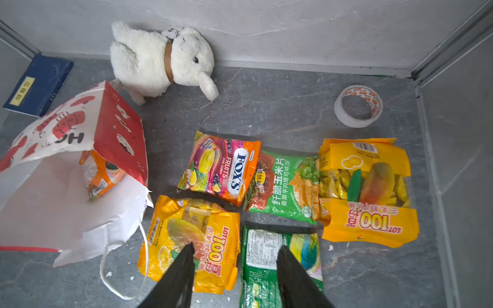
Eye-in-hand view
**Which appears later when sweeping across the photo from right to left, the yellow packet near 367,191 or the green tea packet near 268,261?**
the green tea packet

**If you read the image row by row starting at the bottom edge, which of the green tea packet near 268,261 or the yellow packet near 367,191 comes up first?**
the green tea packet

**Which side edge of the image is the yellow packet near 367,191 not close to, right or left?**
left

